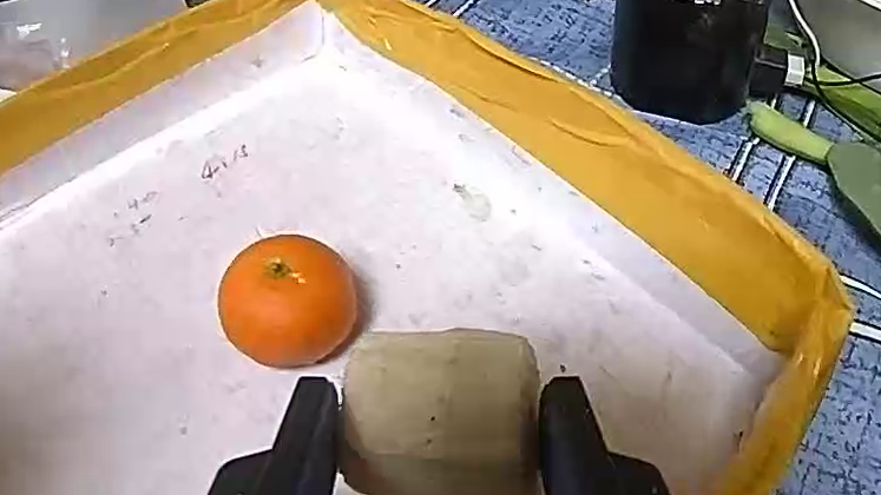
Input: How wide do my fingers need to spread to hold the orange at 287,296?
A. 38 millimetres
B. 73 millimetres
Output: A.
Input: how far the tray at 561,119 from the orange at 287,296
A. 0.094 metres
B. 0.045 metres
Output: A.
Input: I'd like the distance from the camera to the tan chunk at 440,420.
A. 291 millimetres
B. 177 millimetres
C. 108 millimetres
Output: C.
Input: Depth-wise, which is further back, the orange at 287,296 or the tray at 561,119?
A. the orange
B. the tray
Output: B.
